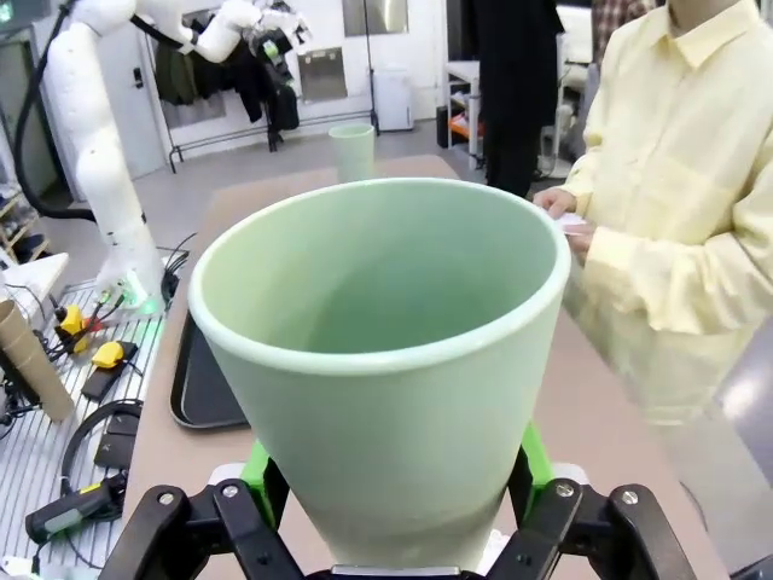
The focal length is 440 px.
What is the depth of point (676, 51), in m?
0.459
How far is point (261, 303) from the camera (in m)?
0.111
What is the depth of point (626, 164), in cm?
59.3
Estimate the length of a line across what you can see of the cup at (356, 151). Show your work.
Physical size ≈ 7.4 cm
Edges: (335, 155), (373, 149)
Size in pixels = √((373 - 335)² + (155 - 149)²) = 38 px
